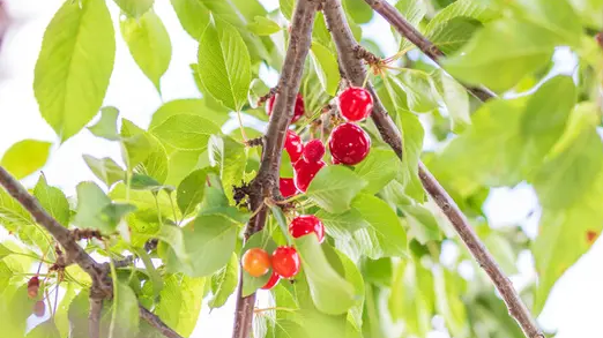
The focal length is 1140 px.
Query: What distance separates the green leaf @ (570, 198) from the camera?
Result: approx. 0.382 meters
